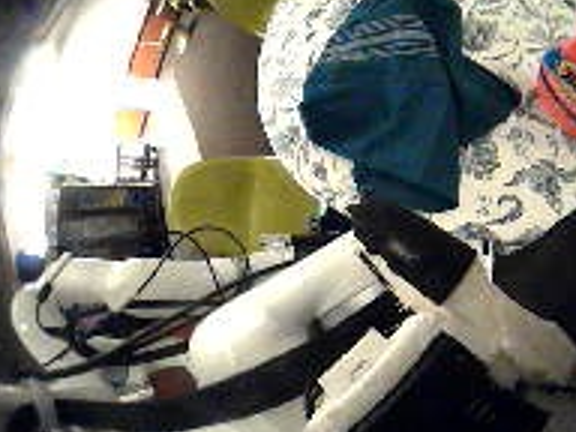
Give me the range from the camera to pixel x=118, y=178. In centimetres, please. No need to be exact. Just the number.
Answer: 381
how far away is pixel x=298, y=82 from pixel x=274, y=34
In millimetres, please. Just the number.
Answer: 266
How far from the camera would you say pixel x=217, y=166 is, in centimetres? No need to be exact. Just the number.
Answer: 110
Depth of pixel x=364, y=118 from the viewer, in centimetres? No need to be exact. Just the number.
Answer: 39
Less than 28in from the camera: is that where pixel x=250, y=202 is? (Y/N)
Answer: N
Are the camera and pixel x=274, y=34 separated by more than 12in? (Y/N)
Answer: Y
